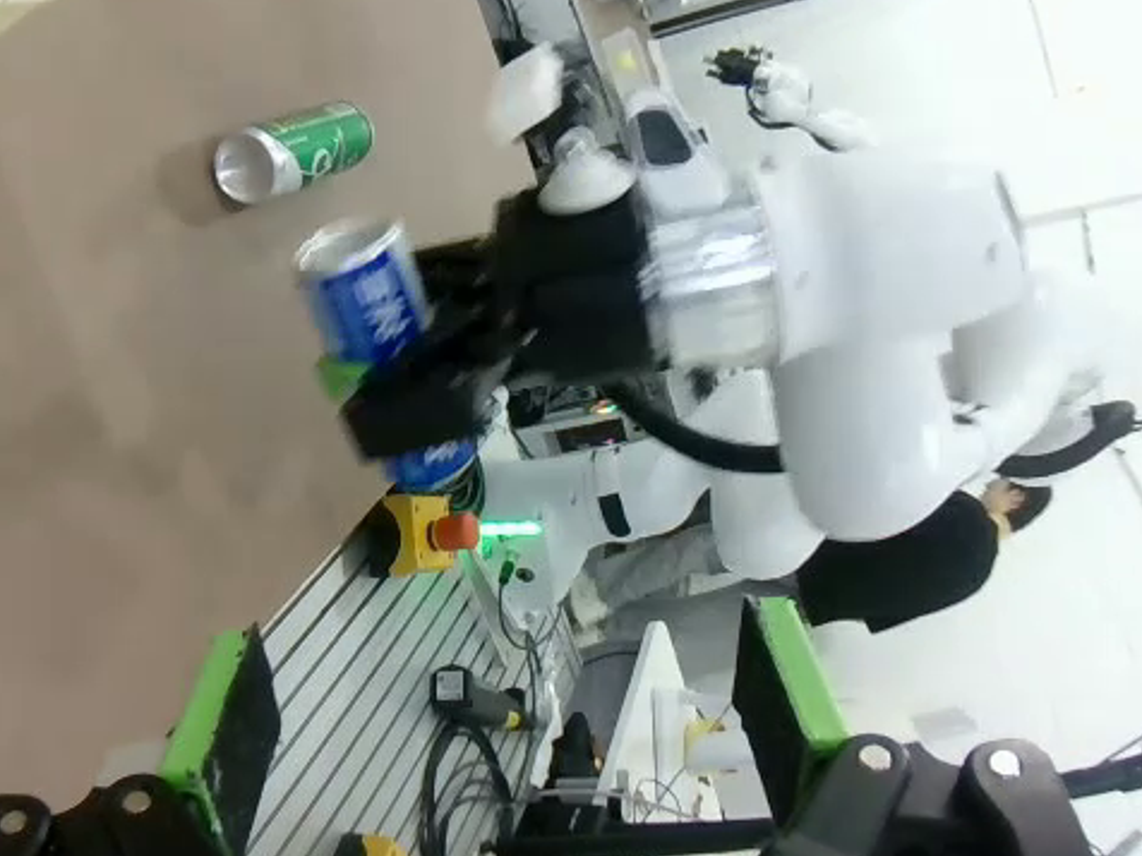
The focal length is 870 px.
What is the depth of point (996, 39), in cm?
323.8
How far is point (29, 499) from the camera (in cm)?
36.8
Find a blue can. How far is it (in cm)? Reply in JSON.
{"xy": [368, 300], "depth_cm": 38.1}
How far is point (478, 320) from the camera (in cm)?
38.6
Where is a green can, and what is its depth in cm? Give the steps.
Location: (291, 154)
Endpoints: (280, 117), (304, 188)
Apparent size = sqrt((304 - 280)**2 + (188 - 117)**2) = 75 px
Real size ~ 4.8 cm
Distance from the camera = focal length * real size / apparent size = 870 * 4.8 / 75 = 55.7 cm
